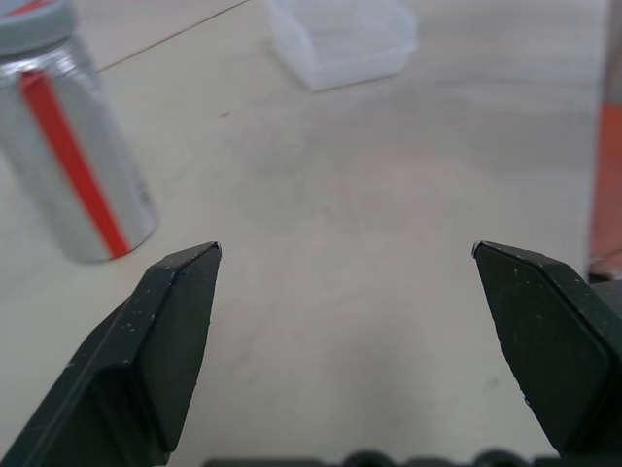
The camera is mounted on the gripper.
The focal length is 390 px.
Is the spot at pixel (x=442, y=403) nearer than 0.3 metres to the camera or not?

Yes.

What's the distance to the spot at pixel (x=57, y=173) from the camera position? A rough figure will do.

0.15 metres.

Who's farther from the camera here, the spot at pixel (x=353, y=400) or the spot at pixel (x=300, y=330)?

The spot at pixel (x=300, y=330).

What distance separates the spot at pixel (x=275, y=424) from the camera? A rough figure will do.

0.13 metres.

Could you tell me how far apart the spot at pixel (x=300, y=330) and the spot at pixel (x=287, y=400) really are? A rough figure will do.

0.03 metres.

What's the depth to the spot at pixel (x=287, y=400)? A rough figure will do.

0.13 metres.

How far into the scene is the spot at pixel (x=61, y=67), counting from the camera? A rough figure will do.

0.14 metres.

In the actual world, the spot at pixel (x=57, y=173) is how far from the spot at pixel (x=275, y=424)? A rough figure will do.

0.13 metres.

